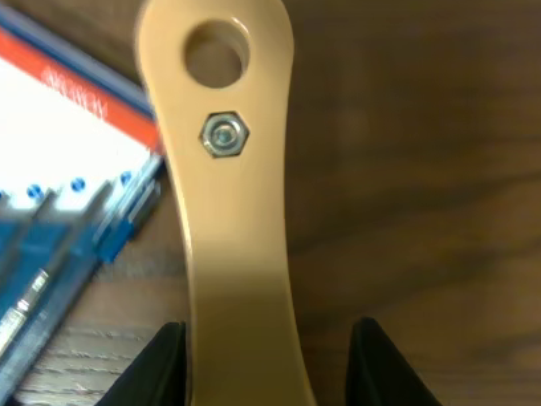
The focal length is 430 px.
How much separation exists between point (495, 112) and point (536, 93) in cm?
1.4

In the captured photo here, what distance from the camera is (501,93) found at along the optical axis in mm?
131

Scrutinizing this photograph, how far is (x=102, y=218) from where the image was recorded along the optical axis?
0.112m

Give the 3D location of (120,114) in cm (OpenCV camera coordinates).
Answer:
(-4.2, -2.5, 11.7)

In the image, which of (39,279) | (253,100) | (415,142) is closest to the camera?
(253,100)

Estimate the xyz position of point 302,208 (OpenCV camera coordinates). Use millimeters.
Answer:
(9, 2, 121)

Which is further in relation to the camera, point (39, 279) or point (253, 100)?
point (39, 279)

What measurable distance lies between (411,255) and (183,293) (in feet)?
0.209

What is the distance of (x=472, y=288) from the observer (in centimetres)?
12.3

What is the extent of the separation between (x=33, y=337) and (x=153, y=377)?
0.183 ft

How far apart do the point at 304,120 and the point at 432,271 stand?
55mm

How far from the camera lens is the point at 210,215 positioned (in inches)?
3.21

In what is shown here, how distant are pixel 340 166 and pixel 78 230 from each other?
0.242 ft

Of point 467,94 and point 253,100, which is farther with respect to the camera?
point 467,94

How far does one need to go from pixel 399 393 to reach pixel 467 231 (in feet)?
0.242

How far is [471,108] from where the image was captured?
5.10 inches

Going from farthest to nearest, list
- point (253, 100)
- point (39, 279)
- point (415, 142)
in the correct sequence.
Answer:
point (415, 142), point (39, 279), point (253, 100)

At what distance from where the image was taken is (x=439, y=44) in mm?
131

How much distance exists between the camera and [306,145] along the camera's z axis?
12.3 cm

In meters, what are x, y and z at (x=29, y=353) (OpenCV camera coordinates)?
(-0.061, 0.038, 0.104)

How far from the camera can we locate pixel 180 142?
0.261 ft

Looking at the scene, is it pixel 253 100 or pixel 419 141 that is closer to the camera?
pixel 253 100

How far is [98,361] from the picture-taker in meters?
0.110
